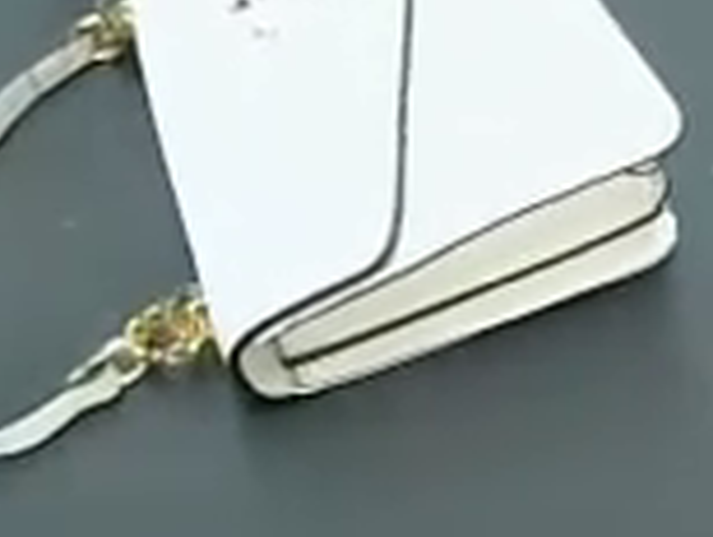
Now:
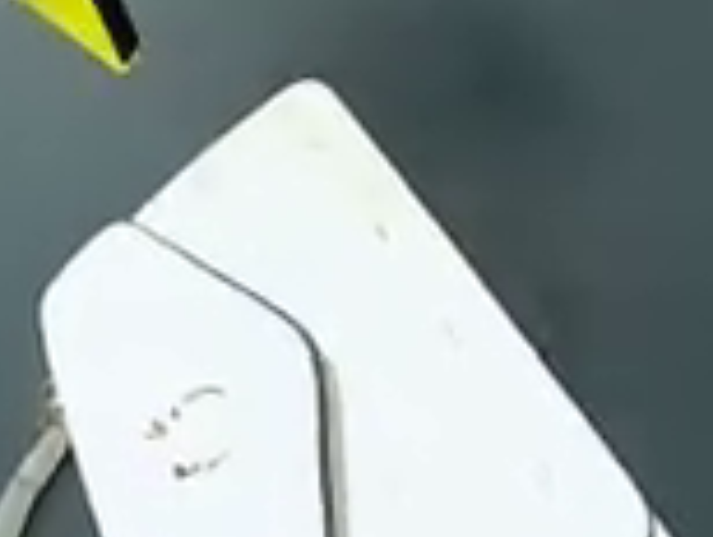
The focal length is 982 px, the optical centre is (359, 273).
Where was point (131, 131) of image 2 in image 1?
out of view
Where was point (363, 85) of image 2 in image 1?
out of view
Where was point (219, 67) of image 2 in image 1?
out of view
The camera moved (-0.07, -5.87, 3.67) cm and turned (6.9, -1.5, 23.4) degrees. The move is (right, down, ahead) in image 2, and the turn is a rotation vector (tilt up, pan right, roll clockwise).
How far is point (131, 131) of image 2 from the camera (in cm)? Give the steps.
Match in image 1: out of view, so can't triangulate
Estimated depth: about 45.0 cm
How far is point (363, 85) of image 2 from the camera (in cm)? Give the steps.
Match in image 1: out of view, so can't triangulate
Estimated depth: about 40.0 cm
